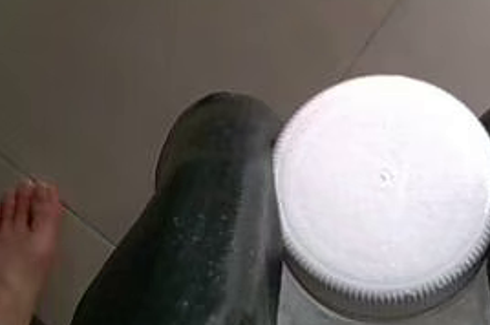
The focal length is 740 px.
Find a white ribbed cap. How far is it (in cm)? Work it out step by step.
Pixel: (384, 163)
Edges: (375, 78), (405, 315)
Apparent span = sqrt((405 - 375)^2 + (315 - 78)^2) = 239 px
Actual span ≈ 2.8 cm
Distance = focal length * actual span / apparent span = 740 * 2.8 / 239 = 8.7 cm
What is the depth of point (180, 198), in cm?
7.1
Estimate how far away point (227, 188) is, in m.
0.073
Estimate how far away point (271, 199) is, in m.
0.080
